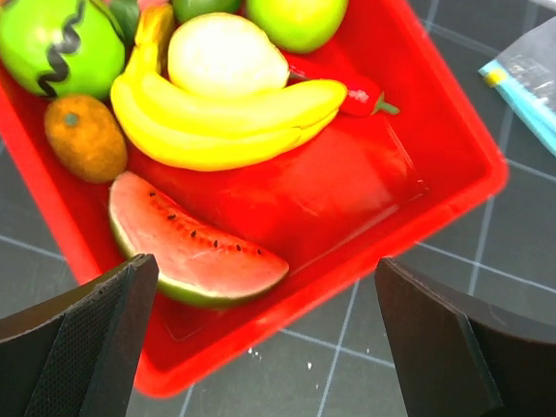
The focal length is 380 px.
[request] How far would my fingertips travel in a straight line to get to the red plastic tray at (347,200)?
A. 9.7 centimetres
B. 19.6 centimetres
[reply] B
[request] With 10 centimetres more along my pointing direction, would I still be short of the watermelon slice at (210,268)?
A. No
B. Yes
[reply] A
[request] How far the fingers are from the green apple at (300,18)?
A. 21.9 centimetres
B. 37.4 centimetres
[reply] A
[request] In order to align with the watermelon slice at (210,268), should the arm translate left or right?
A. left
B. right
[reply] A
